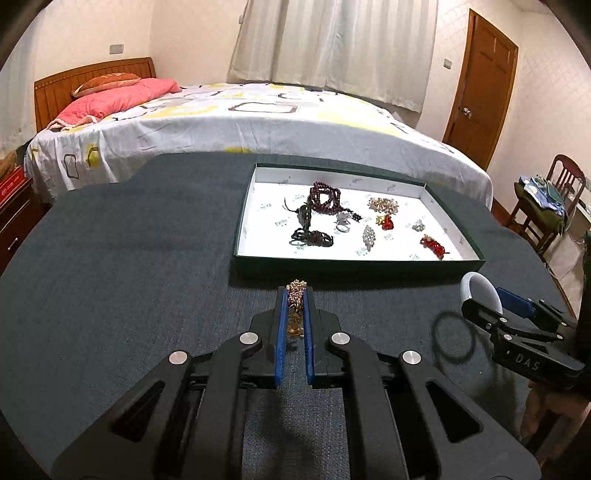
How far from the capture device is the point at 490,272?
0.27m

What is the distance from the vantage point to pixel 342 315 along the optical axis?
0.656 feet

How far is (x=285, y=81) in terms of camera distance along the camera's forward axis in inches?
58.11

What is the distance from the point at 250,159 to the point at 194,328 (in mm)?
397

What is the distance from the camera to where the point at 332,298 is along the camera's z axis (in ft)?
0.70

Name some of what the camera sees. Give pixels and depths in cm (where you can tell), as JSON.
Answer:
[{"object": "bed", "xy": [258, 118], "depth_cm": 50.7}, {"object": "gold chain bracelet", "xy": [296, 291]}, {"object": "low cabinet", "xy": [14, 214]}, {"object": "wooden door", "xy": [480, 85]}]

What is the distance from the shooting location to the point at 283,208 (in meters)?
0.32

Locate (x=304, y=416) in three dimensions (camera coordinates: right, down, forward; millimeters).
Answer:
(7, 130, 129)

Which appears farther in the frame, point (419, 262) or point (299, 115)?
point (299, 115)

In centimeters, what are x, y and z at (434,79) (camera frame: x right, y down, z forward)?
(123.7, -141.5, 137.5)

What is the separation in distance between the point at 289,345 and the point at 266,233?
0.14 metres

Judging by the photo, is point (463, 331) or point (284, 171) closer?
point (463, 331)

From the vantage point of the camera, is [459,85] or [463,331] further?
[459,85]

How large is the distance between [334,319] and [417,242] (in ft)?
0.85

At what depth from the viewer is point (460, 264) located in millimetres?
227

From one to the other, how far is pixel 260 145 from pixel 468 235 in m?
0.49

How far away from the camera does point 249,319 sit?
0.19 meters

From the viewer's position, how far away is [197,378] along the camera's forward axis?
0.06 meters
